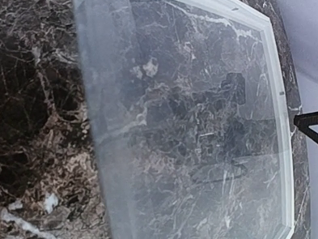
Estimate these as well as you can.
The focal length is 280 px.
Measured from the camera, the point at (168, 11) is 8.3 in away.
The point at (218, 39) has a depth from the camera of 10.5 in.
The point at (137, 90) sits 6.8 in from the camera.
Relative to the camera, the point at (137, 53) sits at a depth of 6.9 in.
